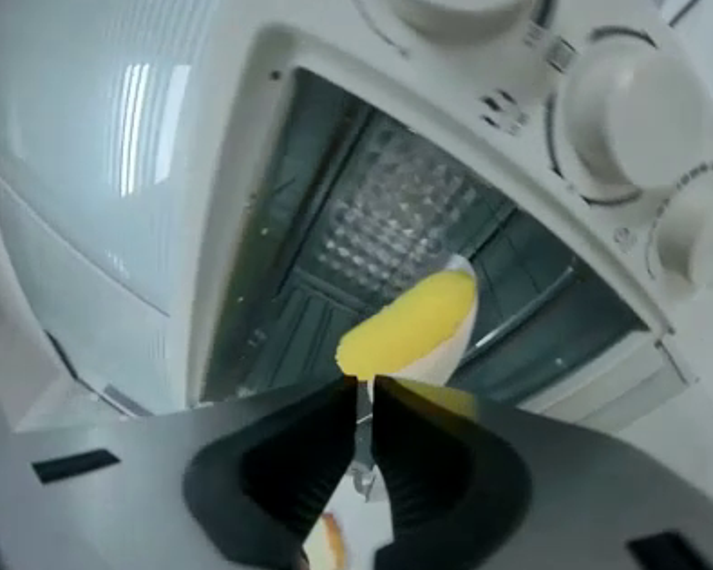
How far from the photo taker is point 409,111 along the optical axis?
0.063 m

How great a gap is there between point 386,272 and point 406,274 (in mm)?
30

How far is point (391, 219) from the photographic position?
0.353m

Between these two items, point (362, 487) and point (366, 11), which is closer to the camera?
point (366, 11)

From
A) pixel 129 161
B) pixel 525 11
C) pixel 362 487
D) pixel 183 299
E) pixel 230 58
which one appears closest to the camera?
pixel 525 11

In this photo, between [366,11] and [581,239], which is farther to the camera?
[581,239]

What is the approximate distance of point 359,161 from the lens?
30.9 cm

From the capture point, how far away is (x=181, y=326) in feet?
0.519

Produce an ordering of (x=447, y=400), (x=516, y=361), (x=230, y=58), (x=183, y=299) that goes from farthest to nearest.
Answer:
(x=516, y=361) → (x=183, y=299) → (x=447, y=400) → (x=230, y=58)

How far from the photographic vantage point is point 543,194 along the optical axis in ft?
0.229

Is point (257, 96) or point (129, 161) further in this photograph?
point (129, 161)

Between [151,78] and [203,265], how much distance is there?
432 millimetres

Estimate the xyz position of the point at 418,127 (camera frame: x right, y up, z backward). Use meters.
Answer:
(0.017, 0.043, -0.066)

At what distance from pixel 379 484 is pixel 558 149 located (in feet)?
1.166

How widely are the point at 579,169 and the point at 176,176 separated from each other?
527 mm

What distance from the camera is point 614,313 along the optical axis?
136 millimetres

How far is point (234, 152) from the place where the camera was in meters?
0.083

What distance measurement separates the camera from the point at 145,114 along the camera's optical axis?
1.097ft

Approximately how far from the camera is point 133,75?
292 millimetres

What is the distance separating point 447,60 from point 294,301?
1.262 feet

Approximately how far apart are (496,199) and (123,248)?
0.768 m

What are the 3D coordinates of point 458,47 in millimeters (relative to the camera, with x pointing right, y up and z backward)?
(25, 57, -49)

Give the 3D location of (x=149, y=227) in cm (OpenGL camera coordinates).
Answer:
(-43.0, 10.7, -48.2)
